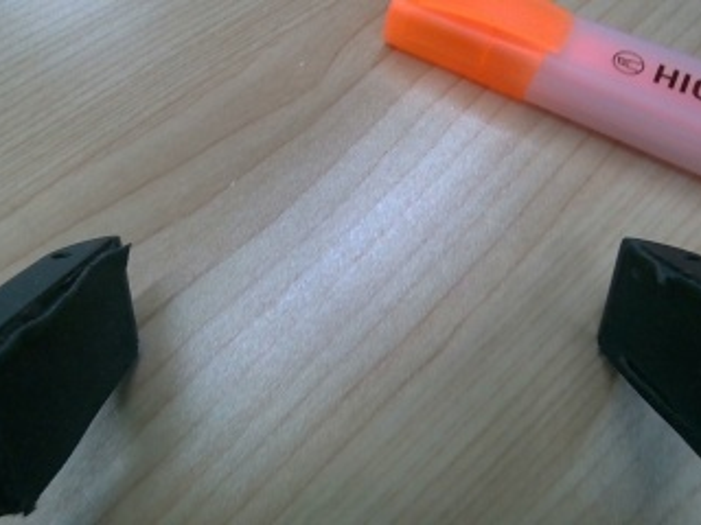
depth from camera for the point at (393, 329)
Its depth is about 9.7 cm.
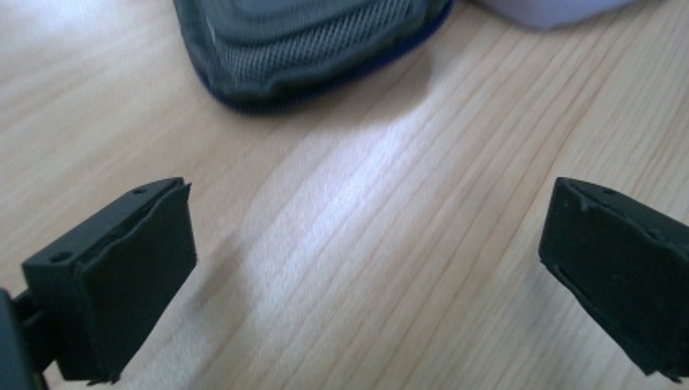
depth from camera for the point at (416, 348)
Its depth is about 9.8 cm.
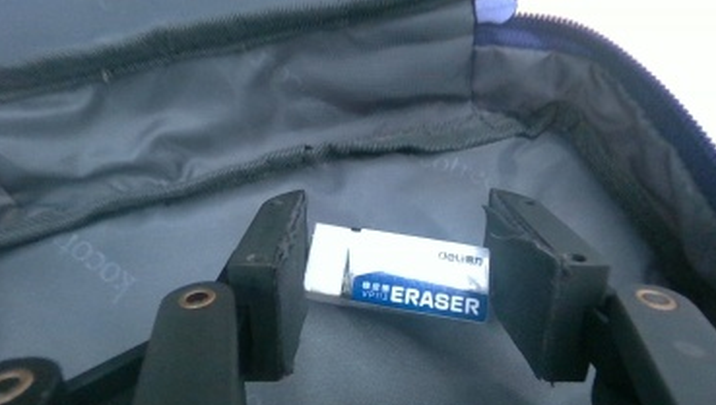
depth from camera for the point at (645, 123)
Its depth is about 11.2 cm.
